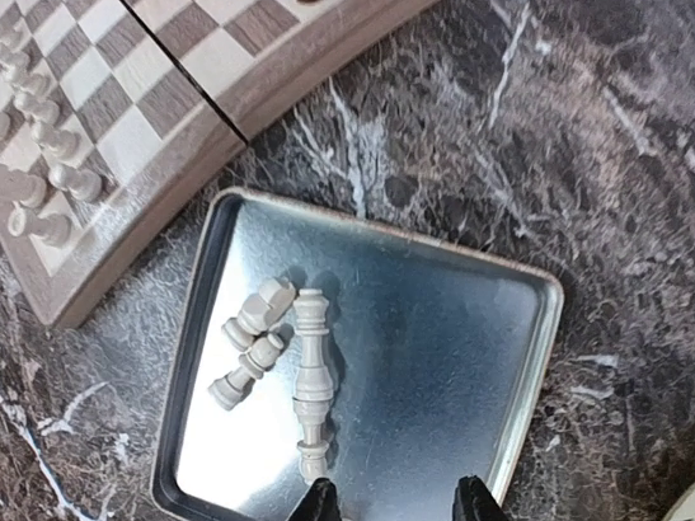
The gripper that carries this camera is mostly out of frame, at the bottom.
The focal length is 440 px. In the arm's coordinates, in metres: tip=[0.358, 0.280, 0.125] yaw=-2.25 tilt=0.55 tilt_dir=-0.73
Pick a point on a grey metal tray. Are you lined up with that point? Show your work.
Grey metal tray: at (445, 327)
Going straight down, the gripper lands at: (389, 411)
Gap right in the picture ≈ 0.026 m
Gap up in the picture ≈ 0.040 m
Picture right, in the arm's axes = (cos(yaw), sin(yaw)) = (cos(-2.25), sin(-2.25)) = (-0.628, -0.778)
Picture up, in the arm's axes = (-sin(yaw), cos(yaw)) = (0.778, -0.628)
Move = gap right * picture right + gap up * picture up = 0.026 * (-0.628, -0.778) + 0.040 * (0.778, -0.628) = (0.015, -0.045) m
Goal = tip + move = (0.358, 0.280) + (0.015, -0.045) = (0.373, 0.235) m
Distance to move = sqrt(0.015^2 + (-0.045)^2) = 0.047 m
Lined up (within 0.02 m)? 0.047 >= 0.02, so no
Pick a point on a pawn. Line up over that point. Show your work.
Pawn: at (83, 183)
Going straight down, the gripper lands at: (389, 411)
Gap right in the picture ≈ -0.145 m
Gap up in the picture ≈ 0.104 m
Picture right, in the arm's axes = (cos(yaw), sin(yaw)) = (cos(-2.25), sin(-2.25)) = (-0.628, -0.778)
Picture up, in the arm's axes = (-sin(yaw), cos(yaw)) = (0.778, -0.628)
Move = gap right * picture right + gap up * picture up = -0.145 * (-0.628, -0.778) + 0.104 * (0.778, -0.628) = (0.172, 0.047) m
Goal = tip + move = (0.358, 0.280) + (0.172, 0.047) = (0.530, 0.327) m
Distance to move = sqrt(0.172^2 + 0.047^2) = 0.178 m
Already lined up (within 0.02 m)? 0.178 >= 0.02, so no
